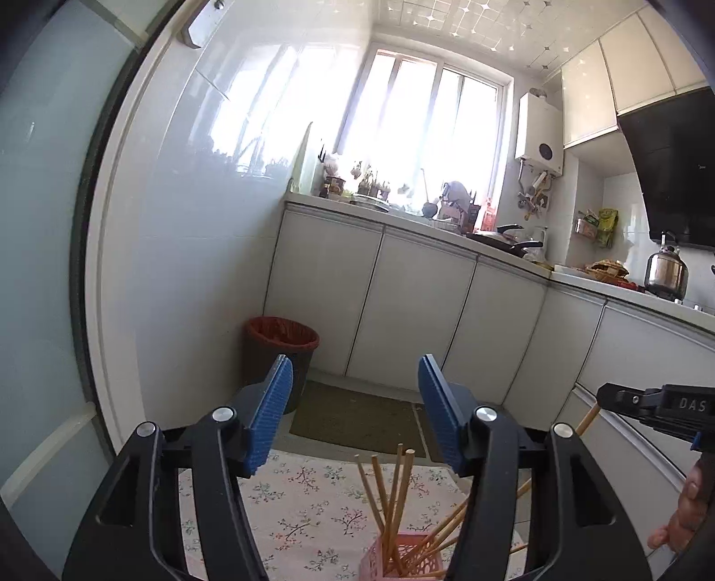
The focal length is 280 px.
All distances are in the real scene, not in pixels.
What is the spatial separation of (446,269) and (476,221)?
2.239 ft

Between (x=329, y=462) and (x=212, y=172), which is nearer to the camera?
(x=329, y=462)

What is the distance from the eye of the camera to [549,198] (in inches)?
57.25

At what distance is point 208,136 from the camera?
41.8 centimetres

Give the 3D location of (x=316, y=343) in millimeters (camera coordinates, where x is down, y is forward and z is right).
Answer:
(171, 901, -138)

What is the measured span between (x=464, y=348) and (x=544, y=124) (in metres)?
1.555

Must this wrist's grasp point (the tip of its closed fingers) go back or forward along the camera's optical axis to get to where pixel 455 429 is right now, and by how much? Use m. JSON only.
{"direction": "back", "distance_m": 0.059}

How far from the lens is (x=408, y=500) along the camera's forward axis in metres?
0.372

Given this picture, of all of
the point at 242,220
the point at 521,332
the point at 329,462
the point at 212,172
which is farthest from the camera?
the point at 521,332

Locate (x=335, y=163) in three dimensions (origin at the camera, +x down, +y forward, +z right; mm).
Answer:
(-755, 1488, -128)

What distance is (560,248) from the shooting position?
1.310 metres

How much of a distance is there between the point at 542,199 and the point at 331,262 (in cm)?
148.5

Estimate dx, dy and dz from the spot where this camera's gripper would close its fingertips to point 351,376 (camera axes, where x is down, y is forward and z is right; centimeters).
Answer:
(33.2, 103.0, -2.7)

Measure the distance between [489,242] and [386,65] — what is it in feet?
4.929

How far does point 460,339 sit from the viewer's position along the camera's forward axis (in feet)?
3.622

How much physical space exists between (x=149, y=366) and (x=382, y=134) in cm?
173.9

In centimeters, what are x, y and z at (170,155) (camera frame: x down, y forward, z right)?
(-22.6, 33.7, -30.9)

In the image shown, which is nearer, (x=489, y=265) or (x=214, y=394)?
(x=214, y=394)

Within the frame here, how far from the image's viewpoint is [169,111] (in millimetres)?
185

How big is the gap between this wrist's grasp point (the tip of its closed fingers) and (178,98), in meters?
0.308

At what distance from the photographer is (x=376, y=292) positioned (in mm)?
1076

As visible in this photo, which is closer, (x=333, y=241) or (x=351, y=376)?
(x=333, y=241)

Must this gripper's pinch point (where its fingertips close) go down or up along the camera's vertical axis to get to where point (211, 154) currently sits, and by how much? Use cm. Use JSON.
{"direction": "up", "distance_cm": 31.6}

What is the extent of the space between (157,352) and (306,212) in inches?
29.80

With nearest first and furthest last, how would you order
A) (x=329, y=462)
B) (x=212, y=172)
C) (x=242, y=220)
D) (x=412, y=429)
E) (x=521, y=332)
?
1. (x=329, y=462)
2. (x=212, y=172)
3. (x=242, y=220)
4. (x=412, y=429)
5. (x=521, y=332)

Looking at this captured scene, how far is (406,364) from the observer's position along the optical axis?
1135 mm

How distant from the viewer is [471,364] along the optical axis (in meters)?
1.126
